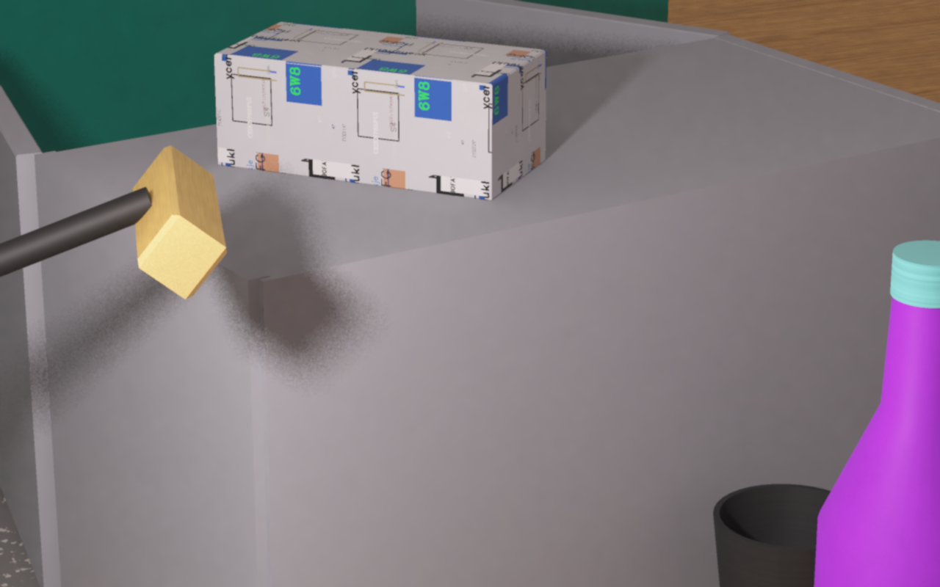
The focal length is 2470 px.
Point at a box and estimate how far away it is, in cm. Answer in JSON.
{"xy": [382, 109], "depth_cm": 117.3}
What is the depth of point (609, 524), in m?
1.216
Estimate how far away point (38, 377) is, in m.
1.278
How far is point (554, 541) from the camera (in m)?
1.199
